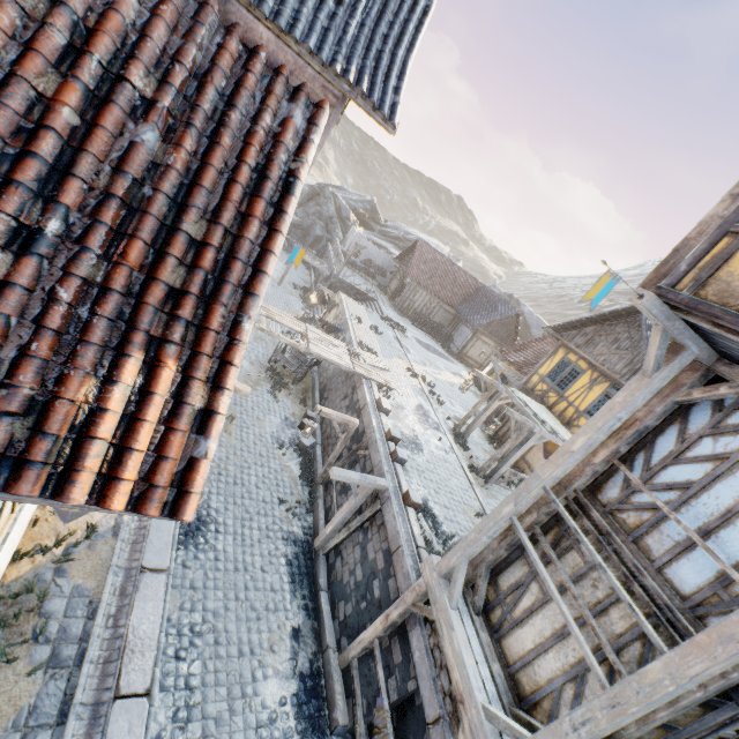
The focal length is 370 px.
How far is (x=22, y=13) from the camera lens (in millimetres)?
2262

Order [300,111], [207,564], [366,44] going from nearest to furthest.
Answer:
[300,111], [366,44], [207,564]

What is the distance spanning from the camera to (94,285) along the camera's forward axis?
2.43m

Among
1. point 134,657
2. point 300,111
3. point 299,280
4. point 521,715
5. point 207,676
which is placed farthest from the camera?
point 299,280

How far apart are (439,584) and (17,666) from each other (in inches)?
236

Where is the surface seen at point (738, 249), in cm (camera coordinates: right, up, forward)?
(433, 140, 434)

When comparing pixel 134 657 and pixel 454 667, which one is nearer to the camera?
pixel 134 657

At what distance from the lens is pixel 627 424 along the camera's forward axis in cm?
602

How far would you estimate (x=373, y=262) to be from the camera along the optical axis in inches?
1443

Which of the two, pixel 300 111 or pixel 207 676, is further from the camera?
pixel 207 676

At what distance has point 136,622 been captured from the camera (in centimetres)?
465

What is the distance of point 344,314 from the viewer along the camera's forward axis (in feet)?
72.4

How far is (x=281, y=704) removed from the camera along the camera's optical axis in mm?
7375

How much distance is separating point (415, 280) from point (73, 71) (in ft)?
98.4

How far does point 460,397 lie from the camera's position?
2208 centimetres

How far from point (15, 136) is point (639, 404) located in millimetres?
7345

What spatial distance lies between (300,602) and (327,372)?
11.5 meters

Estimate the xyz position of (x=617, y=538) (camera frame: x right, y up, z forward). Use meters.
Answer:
(3.72, -2.54, 5.55)

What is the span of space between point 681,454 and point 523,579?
3353 millimetres

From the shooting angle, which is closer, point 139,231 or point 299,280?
point 139,231

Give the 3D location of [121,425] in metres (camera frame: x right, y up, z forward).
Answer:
(-1.63, -0.37, 2.44)

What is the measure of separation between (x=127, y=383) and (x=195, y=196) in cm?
145

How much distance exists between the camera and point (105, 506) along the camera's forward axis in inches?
90.8
